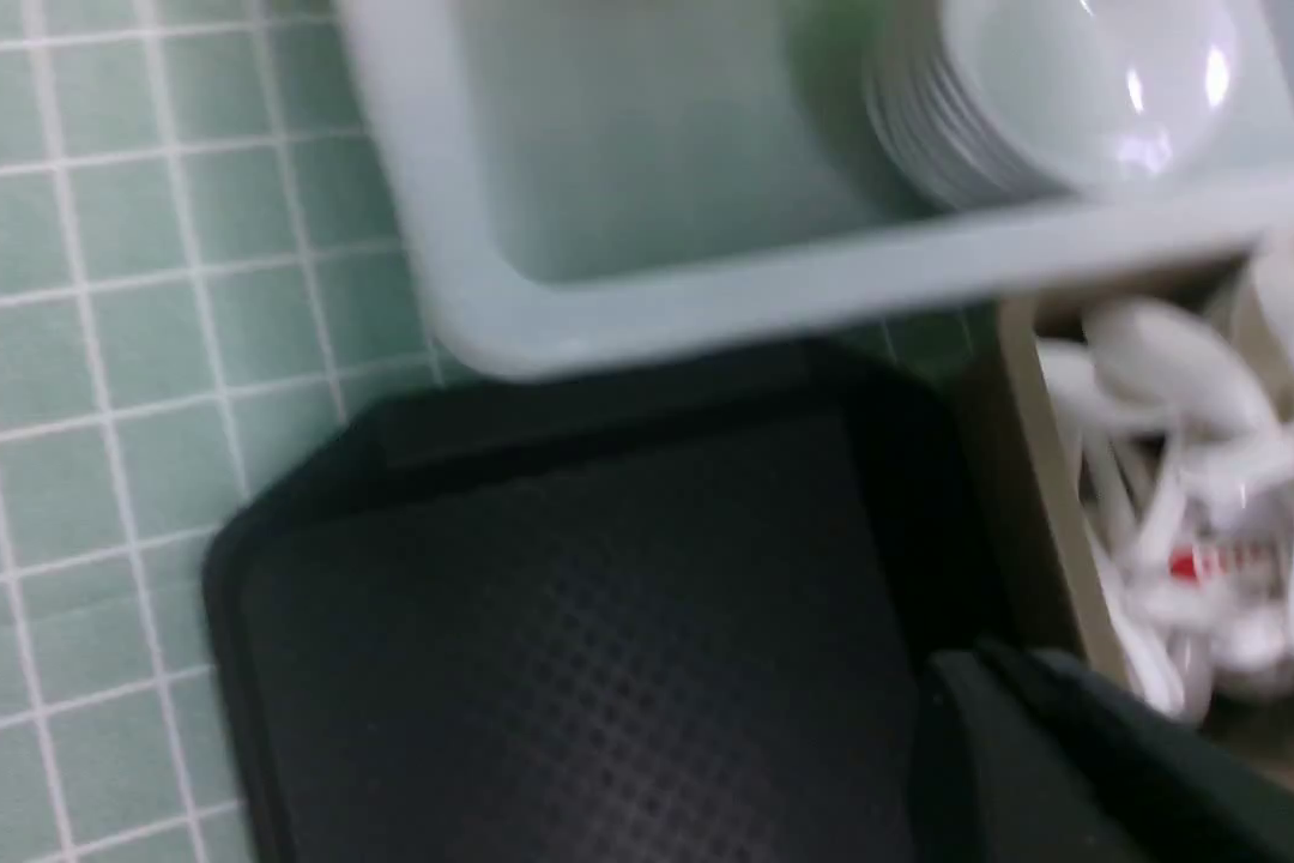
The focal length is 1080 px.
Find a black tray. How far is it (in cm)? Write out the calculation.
Position in the image: (586, 601)
Edges: (209, 612), (998, 601)
Apparent size = √((998 − 209)² + (612 − 601)²) = 789 px
Actual size ≈ 31.5 cm
Distance = focal length × actual size / apparent size = 1080 × 31.5 / 789 = 43.1 cm
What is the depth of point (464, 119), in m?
0.29
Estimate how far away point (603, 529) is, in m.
0.43
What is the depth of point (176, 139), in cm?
41.3
